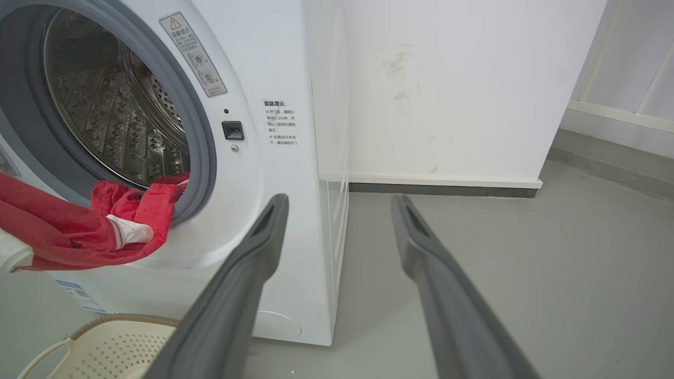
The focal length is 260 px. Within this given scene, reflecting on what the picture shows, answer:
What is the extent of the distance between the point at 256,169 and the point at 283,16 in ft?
0.550

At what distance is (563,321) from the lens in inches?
21.72

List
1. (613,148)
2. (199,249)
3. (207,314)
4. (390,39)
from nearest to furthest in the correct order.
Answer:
1. (207,314)
2. (199,249)
3. (390,39)
4. (613,148)

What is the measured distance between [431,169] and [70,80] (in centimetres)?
95.7

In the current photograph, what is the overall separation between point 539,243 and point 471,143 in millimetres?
361

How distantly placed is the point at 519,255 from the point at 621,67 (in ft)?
3.318

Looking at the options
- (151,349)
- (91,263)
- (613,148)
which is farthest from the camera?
(613,148)

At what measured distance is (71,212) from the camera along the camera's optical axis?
27.8 centimetres

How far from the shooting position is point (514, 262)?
0.695 meters

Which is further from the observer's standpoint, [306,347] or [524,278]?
[524,278]

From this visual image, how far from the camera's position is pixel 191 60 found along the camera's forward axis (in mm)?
262

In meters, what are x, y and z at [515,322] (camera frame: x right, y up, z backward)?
(0.402, -0.305, -0.561)

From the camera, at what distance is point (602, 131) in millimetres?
1153

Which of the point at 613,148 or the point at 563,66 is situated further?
the point at 613,148

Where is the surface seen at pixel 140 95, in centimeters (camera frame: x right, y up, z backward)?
(-50.4, 23.6, -65.8)

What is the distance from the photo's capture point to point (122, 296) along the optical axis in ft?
1.689

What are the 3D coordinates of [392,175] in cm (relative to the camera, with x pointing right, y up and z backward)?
(20.9, 3.9, -95.8)

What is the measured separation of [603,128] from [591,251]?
815 millimetres

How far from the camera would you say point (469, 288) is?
0.070 m

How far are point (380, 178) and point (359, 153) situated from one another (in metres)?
0.122

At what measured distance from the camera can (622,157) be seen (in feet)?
3.360

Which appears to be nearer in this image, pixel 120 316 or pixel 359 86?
pixel 120 316

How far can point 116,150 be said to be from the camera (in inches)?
21.48
